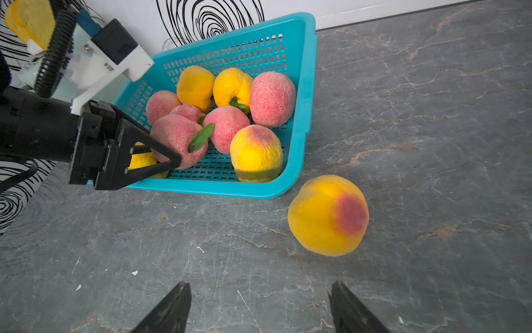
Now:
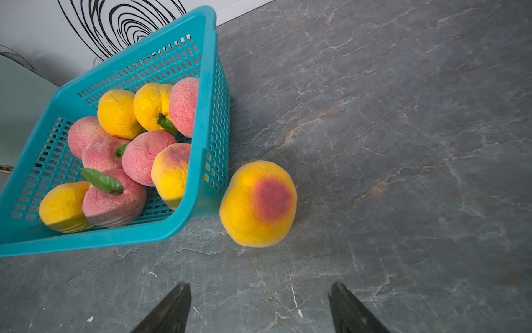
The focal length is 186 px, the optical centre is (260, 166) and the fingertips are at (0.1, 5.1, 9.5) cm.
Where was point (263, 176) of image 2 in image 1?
[346, 192]
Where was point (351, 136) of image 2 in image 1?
[422, 174]
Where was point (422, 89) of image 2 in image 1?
[507, 148]
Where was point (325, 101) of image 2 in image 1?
[398, 134]
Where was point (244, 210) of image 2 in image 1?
[326, 218]
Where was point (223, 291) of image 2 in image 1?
[269, 284]
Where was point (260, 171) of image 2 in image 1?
[343, 186]
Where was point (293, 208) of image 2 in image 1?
[365, 229]
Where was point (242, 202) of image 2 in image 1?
[325, 211]
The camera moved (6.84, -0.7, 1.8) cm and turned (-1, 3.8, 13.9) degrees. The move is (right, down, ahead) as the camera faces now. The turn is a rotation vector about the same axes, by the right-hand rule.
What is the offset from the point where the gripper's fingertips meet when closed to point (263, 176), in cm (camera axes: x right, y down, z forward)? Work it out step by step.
In image 1: (346, 192)
Lens distortion: small
Without the rotation = (346, 192) rotated by (1, -3.8, -13.9) degrees = (335, 169)
Parallax in x = 335 - 263 = 72 px
Pixels from centre = 335 - 260 = 75 px
Depth = (focal length * move right - pixels from centre * move ahead) / parallax = (186 * 6.84 - 75 * 1.8) / 72 = (1272.24 - 135) / 72 = 1137.24 / 72 = 15.8 cm
Right of the camera = (x - centre x) * depth / focal length = (263 - 260) * 15.8 / 186 = 0.3 cm
Down from the camera = (y - centre y) * depth / focal length = (176 - 166) * 15.8 / 186 = 0.8 cm
Offset = (right, down, depth) - fingertips = (0.3, 0.8, 15.8) - (0.1, 5.1, 9.5) = (0.2, -4.3, 6.3) cm
Between the fingers? no
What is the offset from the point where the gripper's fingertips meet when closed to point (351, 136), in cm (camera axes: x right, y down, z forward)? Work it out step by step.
In image 1: (422, 174)
Lens distortion: small
Without the rotation = (422, 174) rotated by (1, -3.8, -13.9) degrees = (399, 135)
Parallax in x = 399 - 351 = 48 px
Pixels from centre = 399 - 260 = 139 px
Depth = (focal length * move right - pixels from centre * move ahead) / parallax = (186 * 6.84 - 139 * 1.8) / 48 = (1272.24 - 250.2) / 48 = 1022.04 / 48 = 21.3 cm
Right of the camera ≈ 10.4 cm
Down from the camera ≈ -3.2 cm
Offset = (right, down, depth) - fingertips = (10.4, -3.2, 21.3) - (0.1, 5.1, 9.5) = (10.3, -8.3, 11.8) cm
Between the fingers? no
